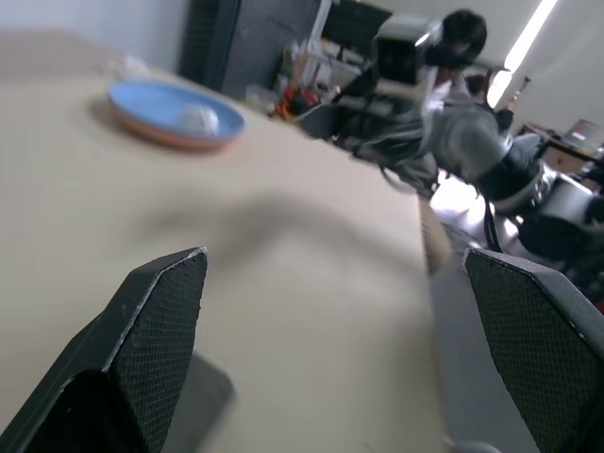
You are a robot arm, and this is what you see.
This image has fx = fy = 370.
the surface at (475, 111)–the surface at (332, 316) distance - 9.4 inches
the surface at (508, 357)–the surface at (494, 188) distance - 13.7 inches
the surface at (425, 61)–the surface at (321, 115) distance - 3.7 inches
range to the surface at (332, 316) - 12.9 inches
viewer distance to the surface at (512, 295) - 3.1 inches
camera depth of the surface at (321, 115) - 12.7 inches
